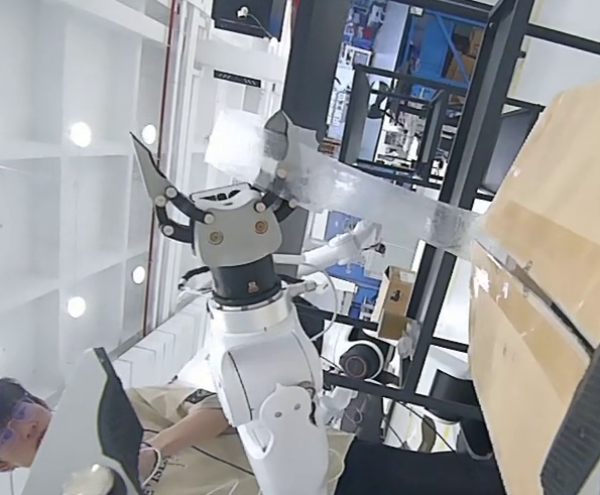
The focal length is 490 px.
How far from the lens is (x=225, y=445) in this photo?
1067 mm

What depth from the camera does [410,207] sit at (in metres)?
0.437

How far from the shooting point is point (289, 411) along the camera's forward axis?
44.1 centimetres

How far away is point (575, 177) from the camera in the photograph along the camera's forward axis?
259 mm

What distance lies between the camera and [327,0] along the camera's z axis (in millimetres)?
916

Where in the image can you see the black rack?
(298,29)

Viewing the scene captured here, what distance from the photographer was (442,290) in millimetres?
858
